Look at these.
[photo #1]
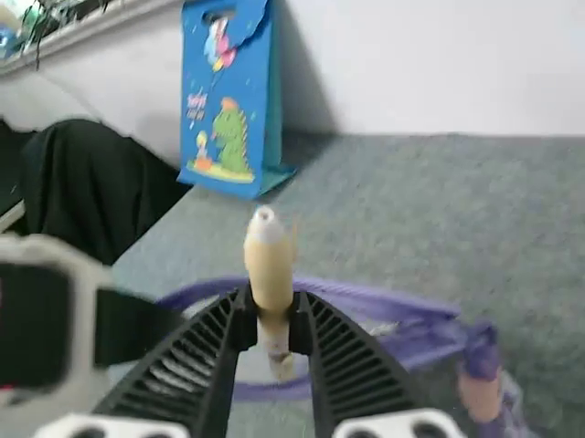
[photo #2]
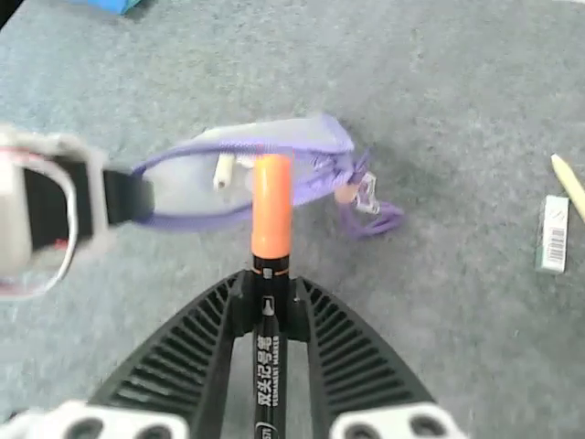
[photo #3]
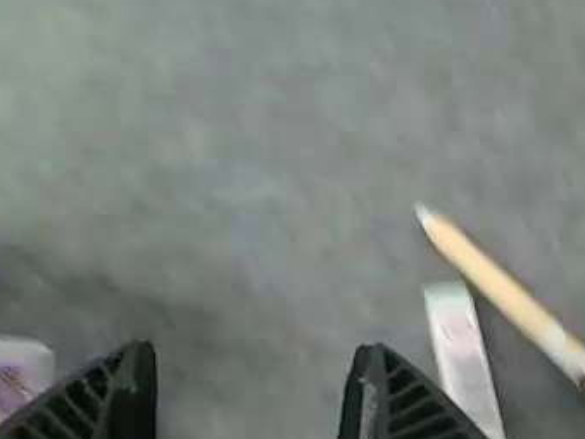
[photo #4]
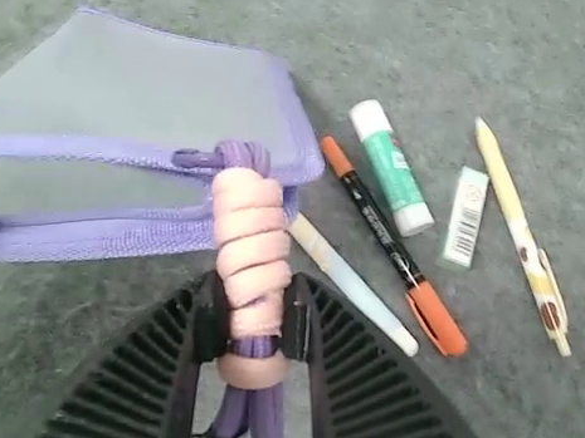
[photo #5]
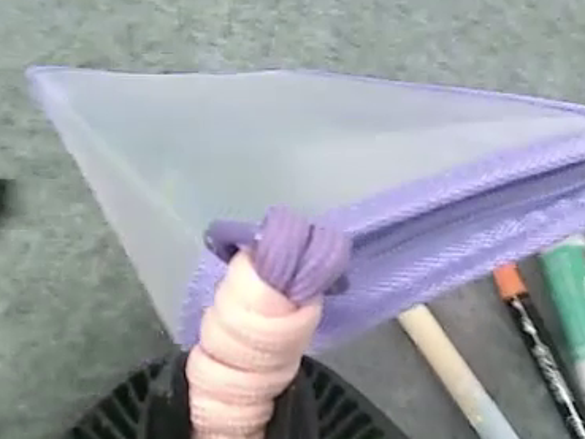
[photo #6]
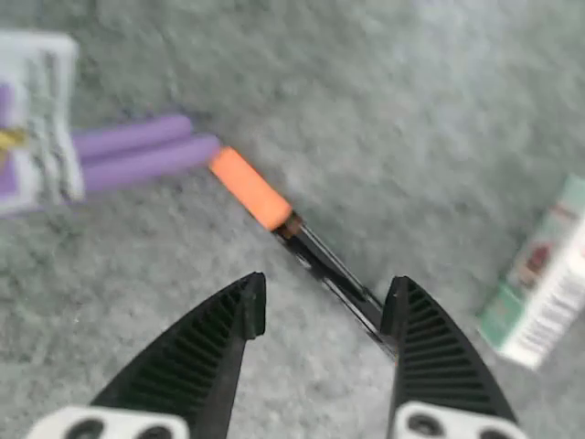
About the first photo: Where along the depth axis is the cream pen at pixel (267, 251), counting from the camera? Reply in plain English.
Maybe 3.9 inches.

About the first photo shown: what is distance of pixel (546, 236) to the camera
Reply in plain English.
Roughly 13.2 inches from the viewpoint.

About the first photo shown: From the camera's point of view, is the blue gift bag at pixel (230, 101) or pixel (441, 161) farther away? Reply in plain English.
Probably the blue gift bag at pixel (230, 101).

